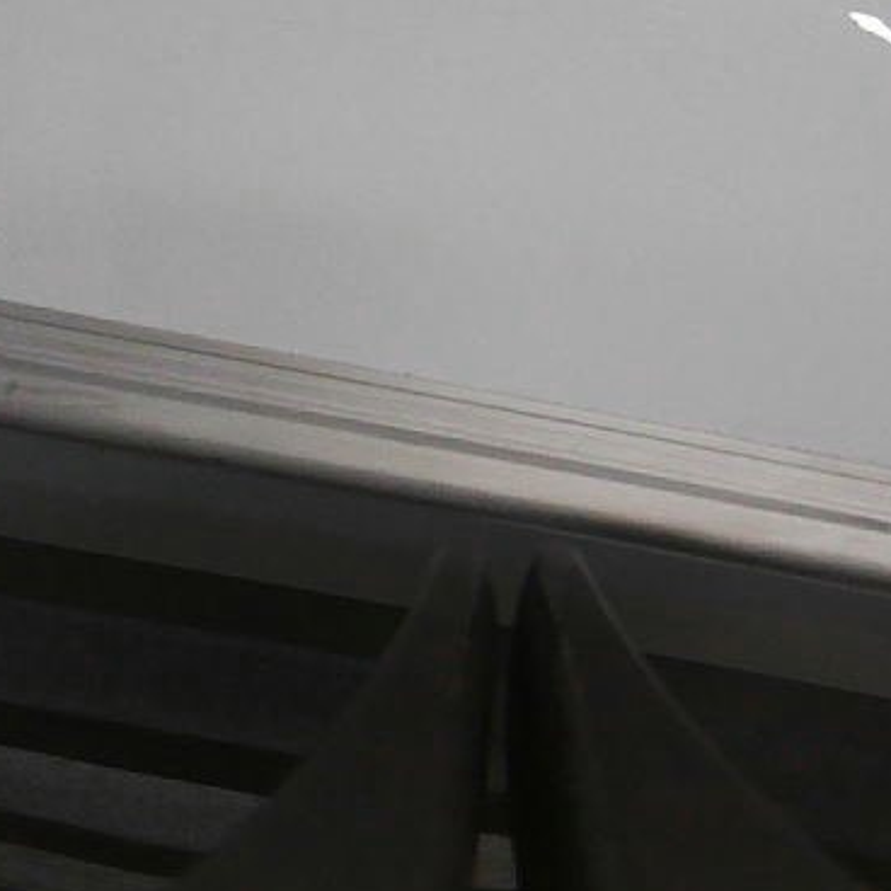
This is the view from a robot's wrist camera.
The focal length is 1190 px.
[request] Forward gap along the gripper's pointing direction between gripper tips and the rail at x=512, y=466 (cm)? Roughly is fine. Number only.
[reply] 8
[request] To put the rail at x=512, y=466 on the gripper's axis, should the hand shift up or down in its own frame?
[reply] down
